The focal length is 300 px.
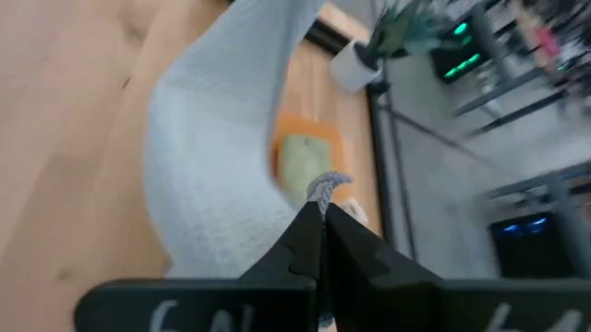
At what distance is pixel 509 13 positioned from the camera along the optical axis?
3080 millimetres

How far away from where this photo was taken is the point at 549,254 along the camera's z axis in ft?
7.408

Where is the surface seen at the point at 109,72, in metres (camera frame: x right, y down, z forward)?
(-0.247, -0.126, 0.394)

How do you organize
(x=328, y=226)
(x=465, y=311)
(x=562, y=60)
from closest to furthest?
(x=465, y=311) → (x=328, y=226) → (x=562, y=60)

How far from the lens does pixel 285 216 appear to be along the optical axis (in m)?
0.183

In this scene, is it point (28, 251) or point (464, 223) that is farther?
point (464, 223)

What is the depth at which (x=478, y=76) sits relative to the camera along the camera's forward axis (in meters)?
3.341

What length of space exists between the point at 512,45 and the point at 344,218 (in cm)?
392.1

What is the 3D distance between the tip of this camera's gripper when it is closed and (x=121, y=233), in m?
0.310

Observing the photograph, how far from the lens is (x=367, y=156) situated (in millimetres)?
649

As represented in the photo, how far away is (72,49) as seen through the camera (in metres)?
0.378

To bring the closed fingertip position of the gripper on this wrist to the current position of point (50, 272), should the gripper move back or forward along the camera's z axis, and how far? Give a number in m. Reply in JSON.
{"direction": "forward", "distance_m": 0.179}

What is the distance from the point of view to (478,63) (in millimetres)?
3236

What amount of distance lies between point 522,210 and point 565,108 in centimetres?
140.4

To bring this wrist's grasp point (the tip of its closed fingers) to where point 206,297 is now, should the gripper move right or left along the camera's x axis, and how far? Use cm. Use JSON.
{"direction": "left", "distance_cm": 2.1}

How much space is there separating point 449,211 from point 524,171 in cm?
176.8

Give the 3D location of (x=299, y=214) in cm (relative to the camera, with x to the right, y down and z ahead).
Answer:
(0.1, 1.4, 8.9)

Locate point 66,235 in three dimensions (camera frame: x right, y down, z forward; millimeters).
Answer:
(-237, 71, 306)

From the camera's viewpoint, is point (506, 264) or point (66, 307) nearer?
point (66, 307)

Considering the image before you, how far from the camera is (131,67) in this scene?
0.413m

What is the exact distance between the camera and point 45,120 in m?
0.332

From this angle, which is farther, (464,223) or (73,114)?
(464,223)

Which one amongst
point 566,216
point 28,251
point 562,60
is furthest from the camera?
point 562,60

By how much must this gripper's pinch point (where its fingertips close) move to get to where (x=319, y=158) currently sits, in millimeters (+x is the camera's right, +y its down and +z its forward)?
(29, -33, 384)

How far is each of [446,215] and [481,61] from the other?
6.218 ft

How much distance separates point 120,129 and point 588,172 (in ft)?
10.771

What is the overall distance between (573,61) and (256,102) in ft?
12.773
